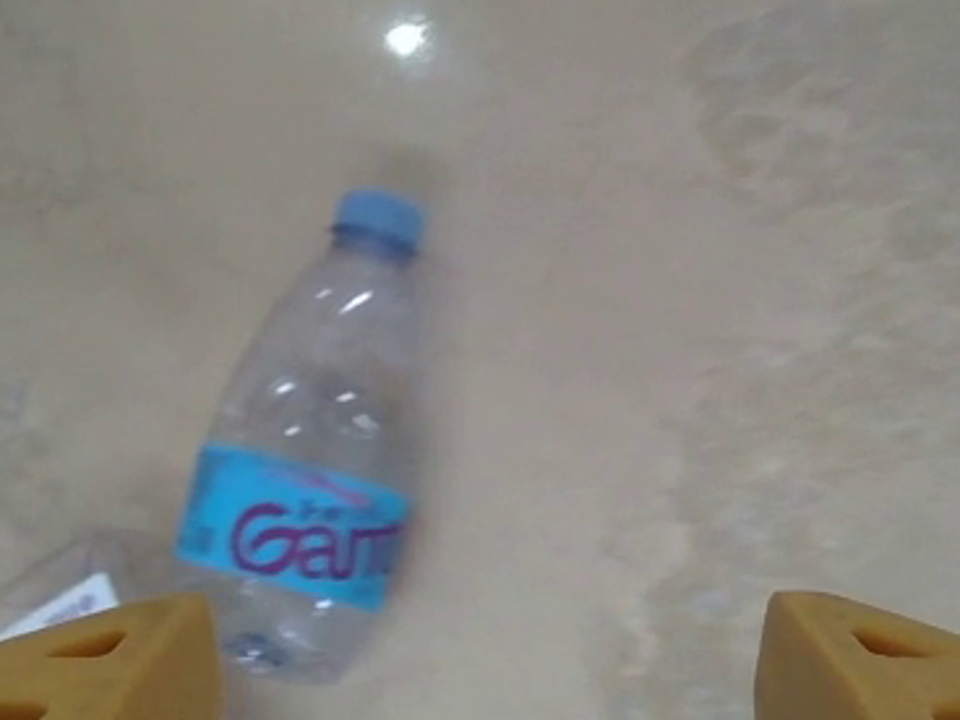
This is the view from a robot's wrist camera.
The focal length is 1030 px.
1. Is the blue cap further left than the gripper is?
Yes
2. The blue cap: how far in front of the fingers, along the direction the hand points?
26.0 cm
